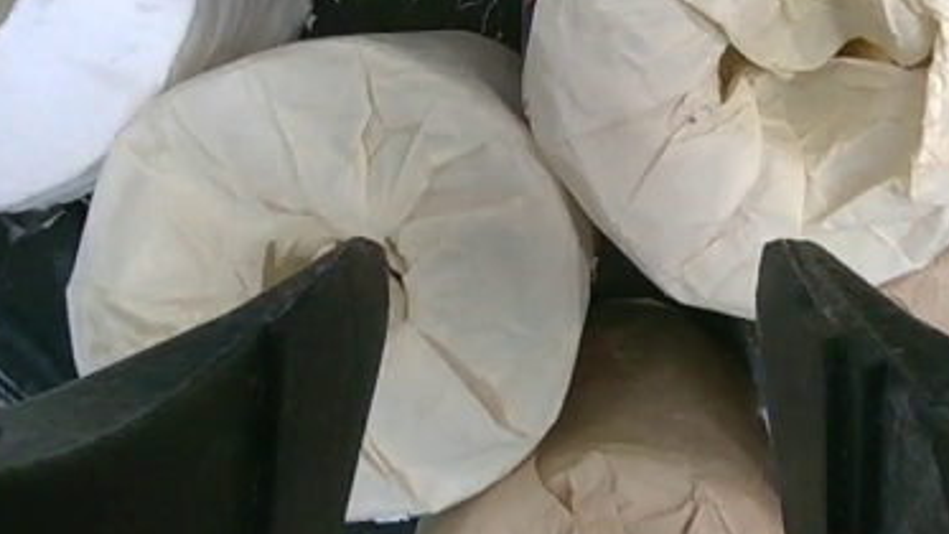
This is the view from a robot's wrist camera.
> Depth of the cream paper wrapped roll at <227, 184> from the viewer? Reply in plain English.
The depth at the cream paper wrapped roll at <227, 184> is 21.2 centimeters.
